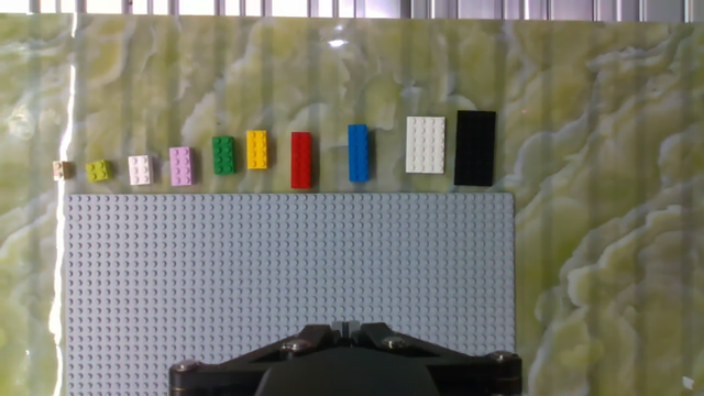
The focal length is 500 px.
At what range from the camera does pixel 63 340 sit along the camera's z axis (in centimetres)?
42.5

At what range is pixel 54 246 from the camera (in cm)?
42.6

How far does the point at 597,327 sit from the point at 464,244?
13.2cm

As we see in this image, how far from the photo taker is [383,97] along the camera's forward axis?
0.425 meters

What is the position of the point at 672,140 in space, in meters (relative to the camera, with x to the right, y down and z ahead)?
(0.269, -0.045, 0.423)

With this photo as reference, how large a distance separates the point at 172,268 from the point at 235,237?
60 mm

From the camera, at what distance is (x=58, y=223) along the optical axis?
42.6 centimetres

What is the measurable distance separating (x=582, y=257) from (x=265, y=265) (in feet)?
0.882

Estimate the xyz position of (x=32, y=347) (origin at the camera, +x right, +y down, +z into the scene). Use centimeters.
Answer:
(-27.6, 13.1, 42.5)

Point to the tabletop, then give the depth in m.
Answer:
(595, 253), 0.423 m

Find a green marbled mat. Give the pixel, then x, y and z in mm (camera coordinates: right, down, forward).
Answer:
(616, 220), at (221, 23, 423)

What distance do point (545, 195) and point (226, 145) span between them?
273mm

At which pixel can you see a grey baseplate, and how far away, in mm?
[287,264], 423 mm

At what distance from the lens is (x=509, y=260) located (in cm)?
42.2

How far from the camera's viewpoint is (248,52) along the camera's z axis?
0.426m

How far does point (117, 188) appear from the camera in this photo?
0.426 m

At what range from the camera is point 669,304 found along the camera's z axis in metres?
0.422
